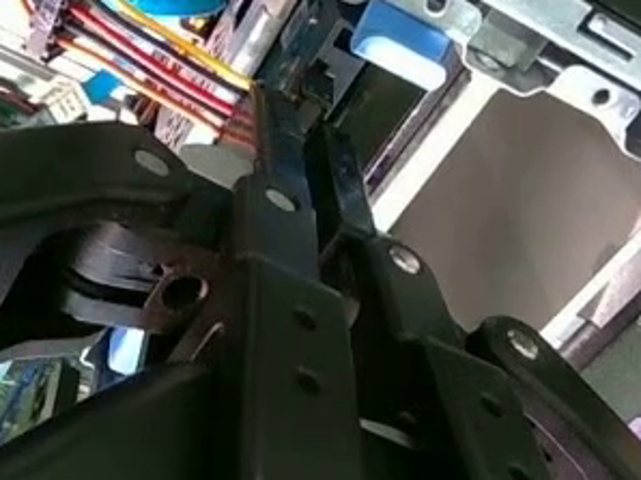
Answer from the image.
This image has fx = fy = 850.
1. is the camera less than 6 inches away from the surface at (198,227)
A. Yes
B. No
A
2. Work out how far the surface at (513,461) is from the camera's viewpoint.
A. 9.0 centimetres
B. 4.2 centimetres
A
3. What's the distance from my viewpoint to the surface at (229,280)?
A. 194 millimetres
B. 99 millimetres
B
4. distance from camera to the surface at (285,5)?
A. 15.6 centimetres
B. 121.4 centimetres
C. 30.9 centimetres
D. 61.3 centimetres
A
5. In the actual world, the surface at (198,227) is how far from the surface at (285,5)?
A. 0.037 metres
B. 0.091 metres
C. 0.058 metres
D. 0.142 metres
C
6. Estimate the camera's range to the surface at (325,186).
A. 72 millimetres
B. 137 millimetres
B
